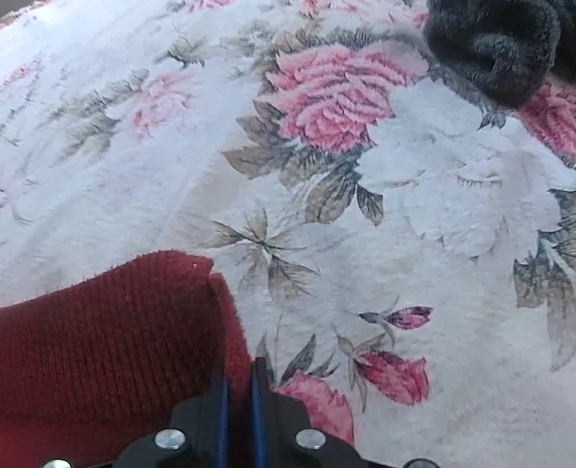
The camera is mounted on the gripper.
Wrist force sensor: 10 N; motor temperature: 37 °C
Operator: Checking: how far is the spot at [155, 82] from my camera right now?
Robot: 13.6 in.
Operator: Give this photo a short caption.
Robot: Red ribbed cloth on floral fabric
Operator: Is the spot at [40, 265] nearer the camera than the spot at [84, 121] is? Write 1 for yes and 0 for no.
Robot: 1
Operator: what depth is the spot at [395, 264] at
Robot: 7.5 in.
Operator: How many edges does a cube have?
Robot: A cube has 12 edges.
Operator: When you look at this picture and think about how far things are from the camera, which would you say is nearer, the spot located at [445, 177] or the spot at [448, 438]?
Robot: The spot at [448, 438].
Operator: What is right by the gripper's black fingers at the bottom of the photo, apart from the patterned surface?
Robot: A piece of dark red ribbed fabric is right by the gripper's fingers.
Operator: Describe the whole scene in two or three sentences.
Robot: A pale fabric surface printed with pink flowers and grey-brown leaves fills most of the view. A dark red ribbed cloth lies at the lower left, and a dark, fuzzy item is partly visible at the upper right. Black gripper parts with shiny metal screws show along the bottom edge.
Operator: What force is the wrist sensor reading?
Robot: The wrist force sensor reads 10 N.
